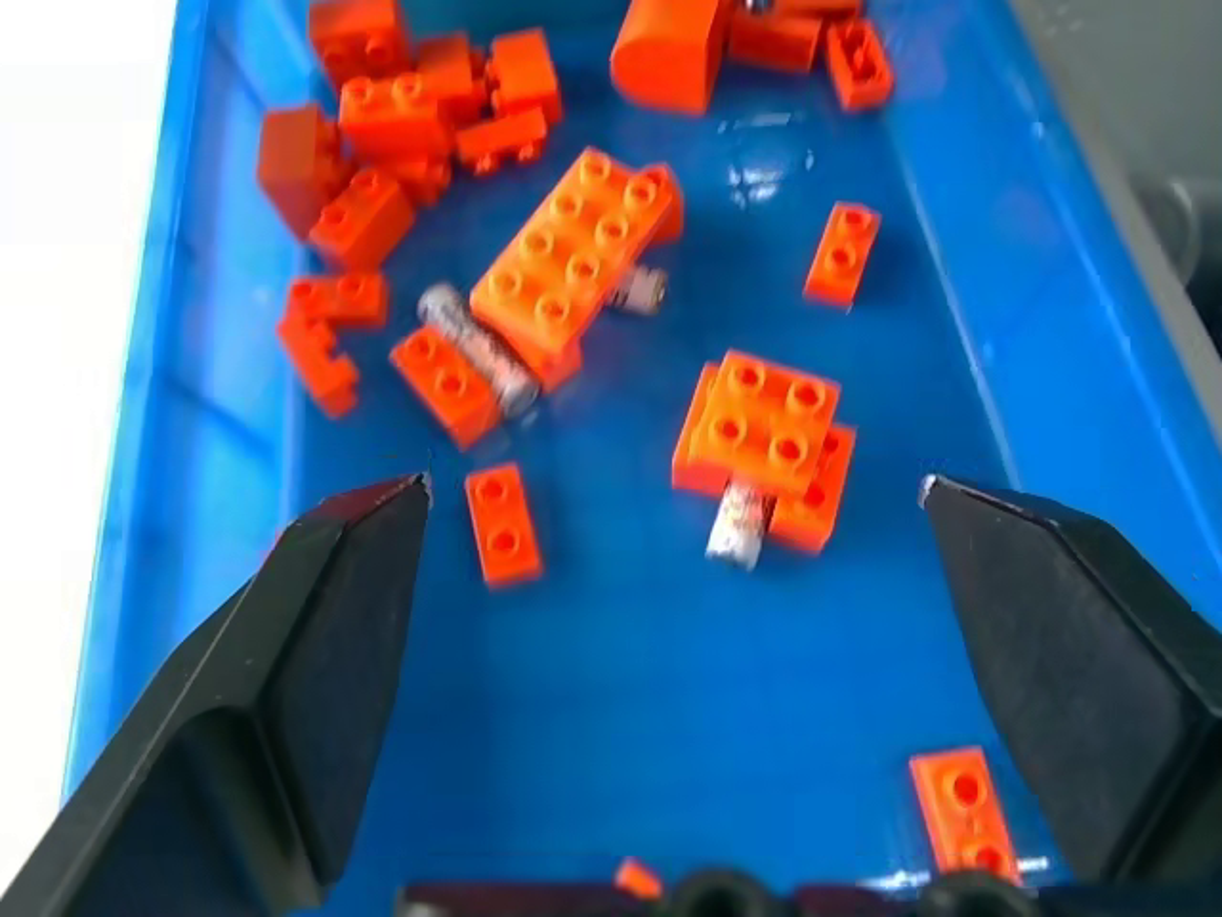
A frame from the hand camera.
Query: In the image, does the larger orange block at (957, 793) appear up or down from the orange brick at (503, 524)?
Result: down
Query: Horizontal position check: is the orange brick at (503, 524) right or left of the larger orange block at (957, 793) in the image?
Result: left
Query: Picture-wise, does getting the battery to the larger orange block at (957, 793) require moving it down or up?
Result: down
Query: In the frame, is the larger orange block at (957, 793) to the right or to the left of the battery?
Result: right
